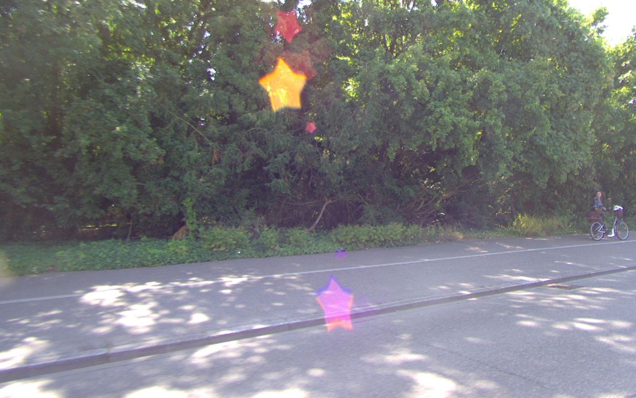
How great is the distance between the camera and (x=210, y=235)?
9087 mm

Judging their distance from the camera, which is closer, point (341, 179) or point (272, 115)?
point (272, 115)

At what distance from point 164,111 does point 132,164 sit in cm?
152

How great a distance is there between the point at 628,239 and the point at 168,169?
15.3 meters

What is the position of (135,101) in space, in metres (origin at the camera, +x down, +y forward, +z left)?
(-2.04, 8.72, 3.94)

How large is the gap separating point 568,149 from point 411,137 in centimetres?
761

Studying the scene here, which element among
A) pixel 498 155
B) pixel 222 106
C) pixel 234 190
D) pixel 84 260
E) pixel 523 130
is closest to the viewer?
pixel 84 260

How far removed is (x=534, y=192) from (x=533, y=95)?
5.57 meters

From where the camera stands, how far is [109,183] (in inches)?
357

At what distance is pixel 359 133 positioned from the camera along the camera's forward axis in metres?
11.4

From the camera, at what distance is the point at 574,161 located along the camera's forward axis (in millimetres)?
17445

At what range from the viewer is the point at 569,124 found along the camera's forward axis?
15009 mm

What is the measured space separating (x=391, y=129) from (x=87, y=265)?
10562 millimetres

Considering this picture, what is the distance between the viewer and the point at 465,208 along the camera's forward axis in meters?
15.7

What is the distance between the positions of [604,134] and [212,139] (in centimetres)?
1785

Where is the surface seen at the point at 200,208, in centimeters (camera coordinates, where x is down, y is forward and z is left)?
(23, 1069, 311)

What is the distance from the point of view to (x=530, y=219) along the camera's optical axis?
48.5ft

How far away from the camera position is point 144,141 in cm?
875

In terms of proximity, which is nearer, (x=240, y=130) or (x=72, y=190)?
(x=72, y=190)

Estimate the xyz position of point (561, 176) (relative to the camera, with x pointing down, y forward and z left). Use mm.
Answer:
(-817, 15230, -9348)

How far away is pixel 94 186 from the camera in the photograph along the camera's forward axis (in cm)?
870

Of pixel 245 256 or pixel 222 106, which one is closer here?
pixel 245 256

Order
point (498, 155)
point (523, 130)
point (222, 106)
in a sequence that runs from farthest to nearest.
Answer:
point (523, 130)
point (498, 155)
point (222, 106)
